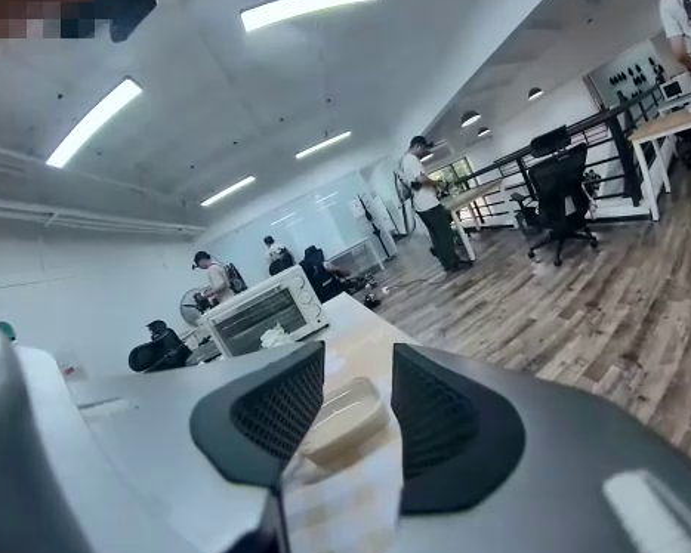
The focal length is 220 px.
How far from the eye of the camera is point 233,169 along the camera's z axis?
4486mm

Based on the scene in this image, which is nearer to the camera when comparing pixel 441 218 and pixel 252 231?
pixel 441 218

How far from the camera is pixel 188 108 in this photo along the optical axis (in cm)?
223.0

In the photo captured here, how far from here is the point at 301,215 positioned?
4992 mm

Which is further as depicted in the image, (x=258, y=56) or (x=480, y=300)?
(x=258, y=56)

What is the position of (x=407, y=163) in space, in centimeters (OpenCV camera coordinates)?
(70.9, -127.8, 227.0)

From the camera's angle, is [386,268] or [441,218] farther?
[386,268]

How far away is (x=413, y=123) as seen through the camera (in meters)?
3.43

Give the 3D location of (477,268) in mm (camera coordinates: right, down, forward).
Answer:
(1449, -51, 2250)

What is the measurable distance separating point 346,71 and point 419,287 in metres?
3.80

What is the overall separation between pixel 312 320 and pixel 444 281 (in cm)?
201.6

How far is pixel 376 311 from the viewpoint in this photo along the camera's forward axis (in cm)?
274.6

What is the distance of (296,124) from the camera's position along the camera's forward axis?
3964 mm

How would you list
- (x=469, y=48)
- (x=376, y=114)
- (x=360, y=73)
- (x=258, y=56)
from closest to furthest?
(x=469, y=48), (x=258, y=56), (x=360, y=73), (x=376, y=114)

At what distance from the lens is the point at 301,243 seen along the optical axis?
5085 mm

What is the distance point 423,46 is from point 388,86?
4.833 feet

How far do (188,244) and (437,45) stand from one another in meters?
6.27

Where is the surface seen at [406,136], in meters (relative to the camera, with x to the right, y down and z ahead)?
(1.246, -2.853, 3.921)

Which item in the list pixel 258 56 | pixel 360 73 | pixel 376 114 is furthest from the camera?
pixel 376 114

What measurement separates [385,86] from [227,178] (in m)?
4.20

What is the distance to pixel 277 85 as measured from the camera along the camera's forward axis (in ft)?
8.63

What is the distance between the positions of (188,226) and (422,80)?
539.2 centimetres

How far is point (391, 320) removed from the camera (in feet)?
7.58
